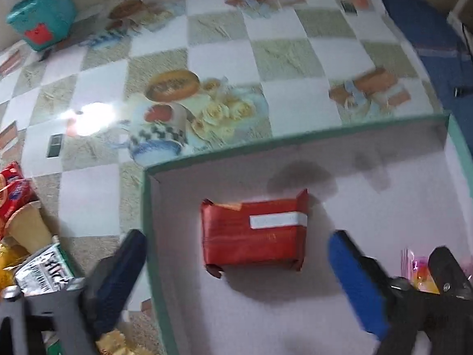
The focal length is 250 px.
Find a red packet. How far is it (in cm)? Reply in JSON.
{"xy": [254, 231], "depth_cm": 15.1}
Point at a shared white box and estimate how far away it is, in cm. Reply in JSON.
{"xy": [319, 313], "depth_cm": 15.5}
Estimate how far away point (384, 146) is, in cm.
20.0
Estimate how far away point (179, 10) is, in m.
0.268
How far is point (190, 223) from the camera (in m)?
0.180
